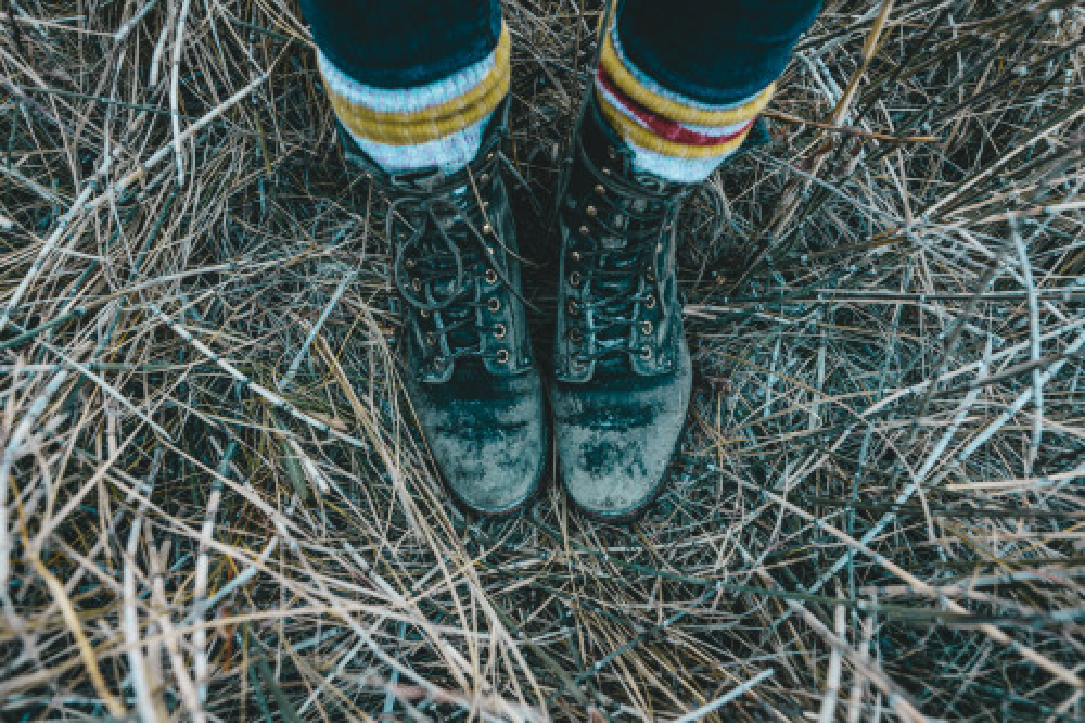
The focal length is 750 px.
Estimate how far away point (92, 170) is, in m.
0.60
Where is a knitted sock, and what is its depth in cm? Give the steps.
Location: (422, 113)
Endpoints: (343, 124), (500, 103)
Size in the image = sqrt((500 - 343)^2 + (124 - 103)^2) = 158 px
Physical size ≈ 8.8 cm
Distance = focal length * physical size / size in the image = 750 * 8.8 / 158 = 41.8 cm
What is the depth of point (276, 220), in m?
0.62
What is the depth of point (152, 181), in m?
0.58
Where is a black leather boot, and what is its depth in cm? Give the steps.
Location: (617, 328)
Endpoints: (591, 103), (621, 519)
Size in the image = sqrt((621 - 591)^2 + (519 - 103)^2) = 417 px
Physical size ≈ 32.1 cm
Distance = focal length * physical size / size in the image = 750 * 32.1 / 417 = 57.7 cm
